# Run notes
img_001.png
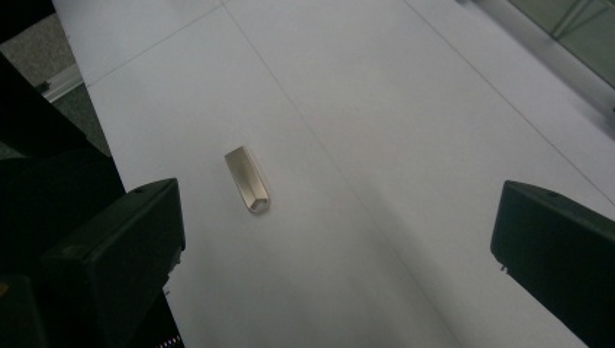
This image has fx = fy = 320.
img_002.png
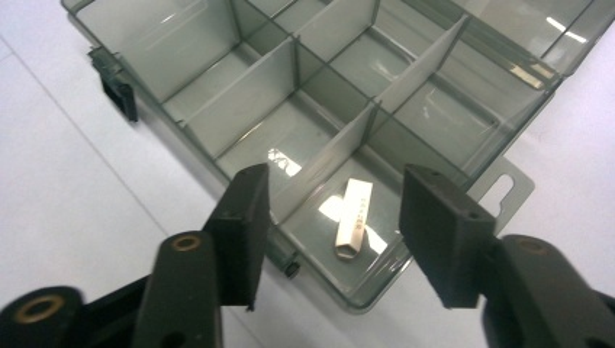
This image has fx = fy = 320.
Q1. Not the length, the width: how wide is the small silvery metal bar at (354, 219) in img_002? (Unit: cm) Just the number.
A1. 1.1

